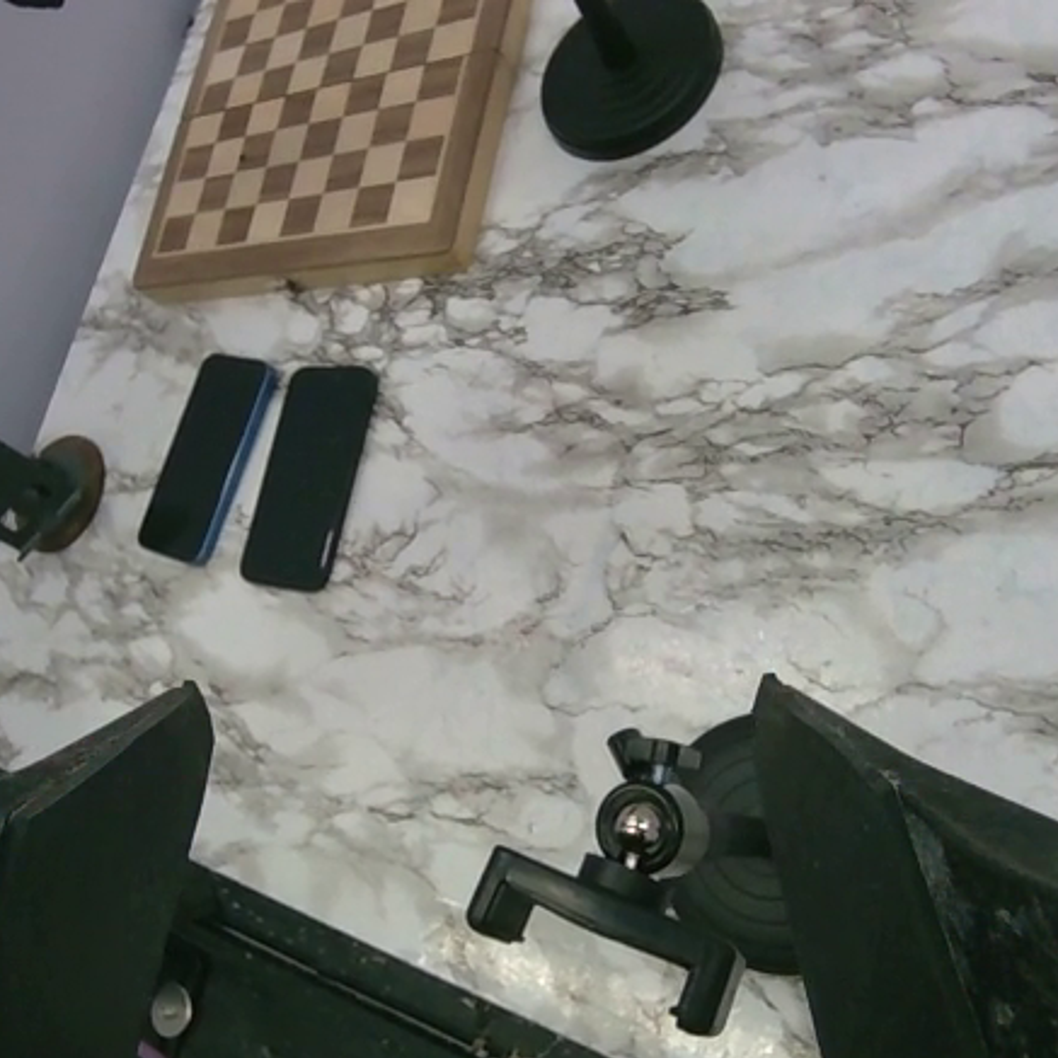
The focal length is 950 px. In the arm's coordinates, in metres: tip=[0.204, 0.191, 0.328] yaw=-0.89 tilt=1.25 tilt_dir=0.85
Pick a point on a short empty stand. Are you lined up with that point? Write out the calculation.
Short empty stand: at (645, 853)
Spot straight below the gripper: (835, 843)
Error right in the image ≈ -0.024 m
Error up in the image ≈ -0.013 m
Image right, in the arm's axes = (cos(yaw), sin(yaw)) = (cos(-0.89), sin(-0.89)) = (0.629, -0.777)
Image up, in the arm's axes = (-sin(yaw), cos(yaw)) = (0.777, 0.629)
Move = error right × image right + error up × image up = -0.024 × (0.629, -0.777) + (-0.013) × (0.777, 0.629) = (-0.025, 0.010) m
Goal = tip + move = (0.204, 0.191) + (-0.025, 0.010) = (0.179, 0.201) m
Distance to move = √((-0.025)² + 0.010²) = 0.027 m
Lined up (within 0.02 m)? 0.027 ≥ 0.02, so no
